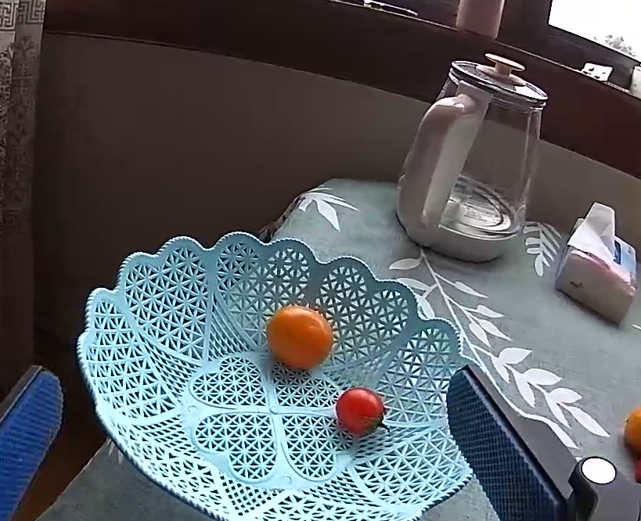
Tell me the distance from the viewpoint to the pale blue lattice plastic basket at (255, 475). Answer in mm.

226 millimeters

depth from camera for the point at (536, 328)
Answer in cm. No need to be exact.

40 centimeters

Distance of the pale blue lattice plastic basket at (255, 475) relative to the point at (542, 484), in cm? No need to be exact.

18 centimeters

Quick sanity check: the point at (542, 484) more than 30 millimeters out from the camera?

Yes

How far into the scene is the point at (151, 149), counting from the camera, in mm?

779 millimeters

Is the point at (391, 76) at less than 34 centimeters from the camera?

No

